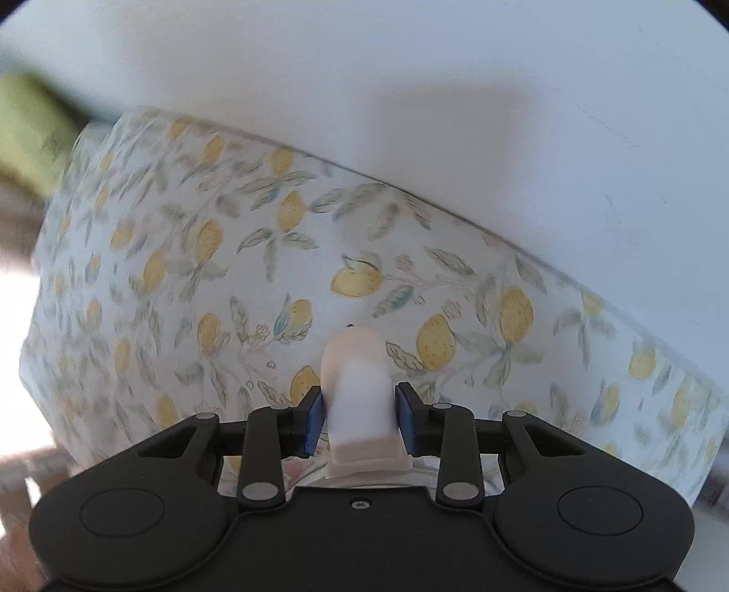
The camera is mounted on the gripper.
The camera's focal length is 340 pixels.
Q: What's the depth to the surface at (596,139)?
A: The depth is 122 millimetres.
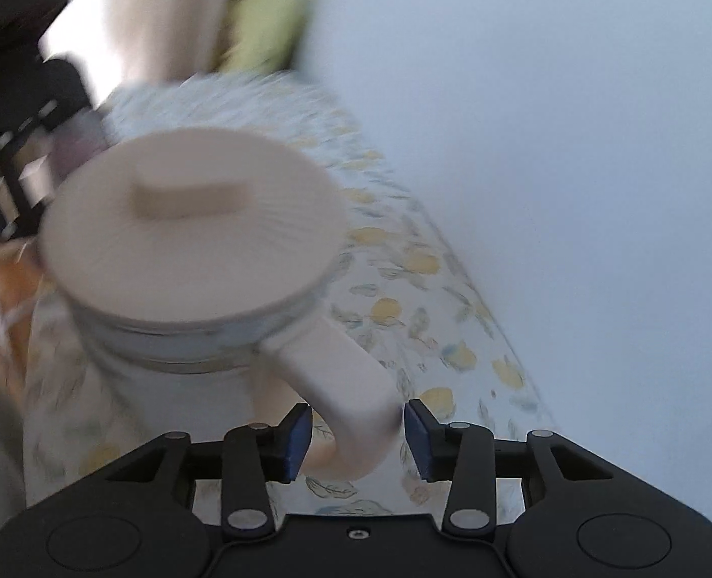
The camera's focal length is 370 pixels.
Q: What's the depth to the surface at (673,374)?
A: The depth is 233 millimetres.
